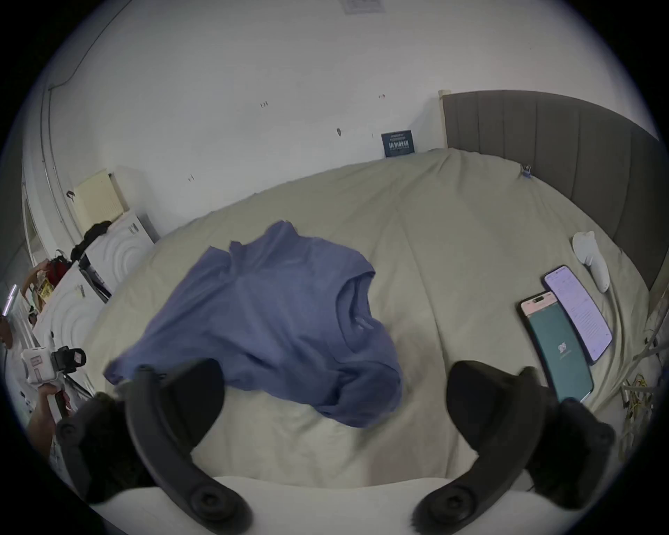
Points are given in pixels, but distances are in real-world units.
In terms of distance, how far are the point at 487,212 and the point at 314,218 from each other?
41.1 cm

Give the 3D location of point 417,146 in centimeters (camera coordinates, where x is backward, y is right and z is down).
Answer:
(-94.0, 48.0, -70.3)

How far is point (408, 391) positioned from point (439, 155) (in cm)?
88.7

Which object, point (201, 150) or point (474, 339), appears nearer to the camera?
point (474, 339)

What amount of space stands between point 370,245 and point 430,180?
329 millimetres

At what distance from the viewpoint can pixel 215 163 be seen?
959mm

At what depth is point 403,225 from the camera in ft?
1.213

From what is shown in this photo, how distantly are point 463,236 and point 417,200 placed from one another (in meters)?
0.166

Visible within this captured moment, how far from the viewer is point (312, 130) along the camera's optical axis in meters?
0.898

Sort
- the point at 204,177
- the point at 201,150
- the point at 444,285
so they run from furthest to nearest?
the point at 204,177
the point at 201,150
the point at 444,285

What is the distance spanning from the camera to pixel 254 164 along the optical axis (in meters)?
0.992

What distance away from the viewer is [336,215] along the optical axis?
0.475 meters

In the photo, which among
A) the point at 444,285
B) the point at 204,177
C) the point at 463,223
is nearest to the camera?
the point at 444,285

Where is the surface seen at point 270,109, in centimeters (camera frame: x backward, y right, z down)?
(-80.1, -34.4, -84.3)

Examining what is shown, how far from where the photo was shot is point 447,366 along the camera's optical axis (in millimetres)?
174

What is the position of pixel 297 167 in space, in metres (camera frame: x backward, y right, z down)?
(-1.020, -0.212, -0.570)

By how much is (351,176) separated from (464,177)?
1.377 feet

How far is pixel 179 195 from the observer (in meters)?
1.061

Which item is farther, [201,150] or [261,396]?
[201,150]

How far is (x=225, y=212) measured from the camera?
87.5cm

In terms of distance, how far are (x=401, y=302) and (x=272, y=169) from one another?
107.9cm

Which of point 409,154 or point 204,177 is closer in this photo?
point 409,154

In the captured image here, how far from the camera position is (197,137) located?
831 millimetres
